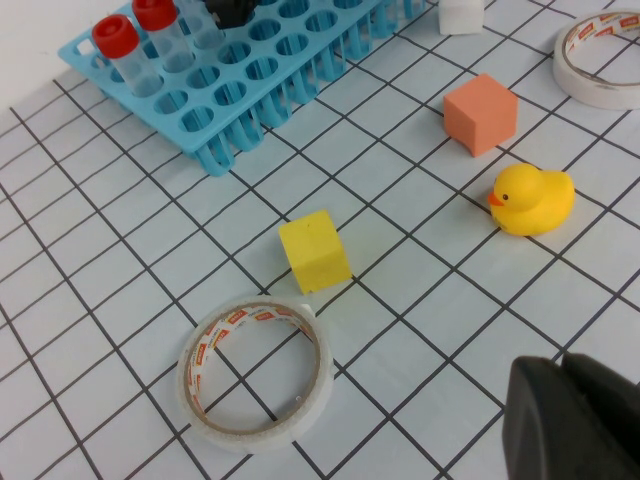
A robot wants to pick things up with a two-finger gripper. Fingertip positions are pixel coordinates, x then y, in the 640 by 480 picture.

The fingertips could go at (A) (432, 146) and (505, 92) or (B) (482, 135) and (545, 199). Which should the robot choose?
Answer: A

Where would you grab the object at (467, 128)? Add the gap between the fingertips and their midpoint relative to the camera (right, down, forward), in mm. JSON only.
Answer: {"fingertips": [[425, 132], [534, 116]], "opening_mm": 77, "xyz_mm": [114, -88, 443]}

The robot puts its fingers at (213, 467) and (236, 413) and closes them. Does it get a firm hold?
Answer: Yes

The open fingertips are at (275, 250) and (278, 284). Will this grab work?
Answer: No

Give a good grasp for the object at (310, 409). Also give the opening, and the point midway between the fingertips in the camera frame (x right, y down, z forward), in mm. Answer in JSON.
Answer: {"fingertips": [[173, 431], [222, 398]], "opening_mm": 32, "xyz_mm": [-72, 99, 354]}

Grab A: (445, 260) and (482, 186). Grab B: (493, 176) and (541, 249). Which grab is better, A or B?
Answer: B

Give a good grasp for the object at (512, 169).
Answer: [[521, 246], [546, 160]]

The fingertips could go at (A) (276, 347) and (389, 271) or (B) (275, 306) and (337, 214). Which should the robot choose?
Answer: B

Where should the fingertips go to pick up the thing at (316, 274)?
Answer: [[277, 277], [357, 247]]

